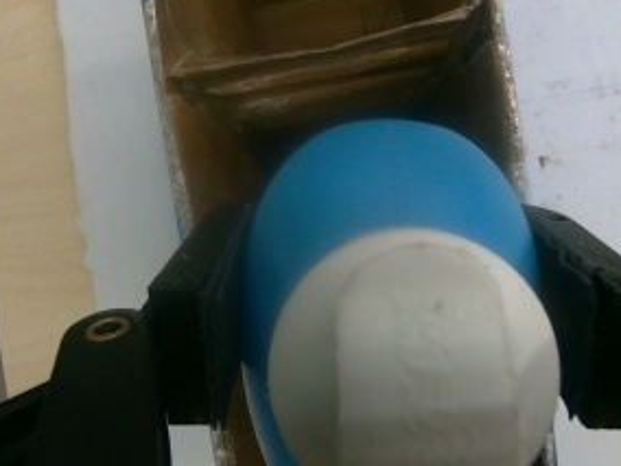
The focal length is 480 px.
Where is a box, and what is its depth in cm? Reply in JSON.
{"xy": [315, 33], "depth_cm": 30.6}
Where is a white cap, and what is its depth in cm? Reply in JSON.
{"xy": [414, 373], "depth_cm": 5.3}
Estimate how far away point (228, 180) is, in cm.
18.6
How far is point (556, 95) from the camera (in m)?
0.303
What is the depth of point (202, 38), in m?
0.173
